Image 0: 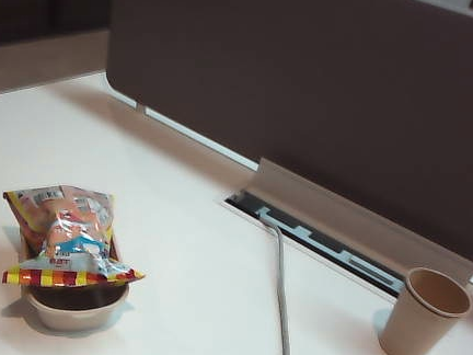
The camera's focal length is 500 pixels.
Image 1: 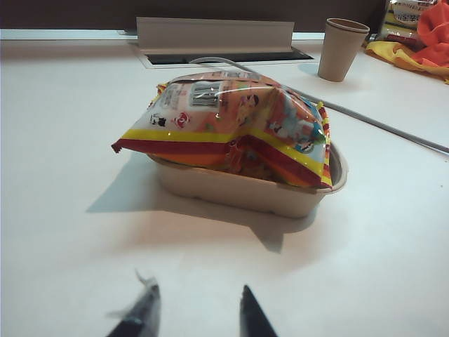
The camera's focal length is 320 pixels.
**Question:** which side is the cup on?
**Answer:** right

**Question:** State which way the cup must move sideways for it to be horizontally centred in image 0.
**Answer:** left

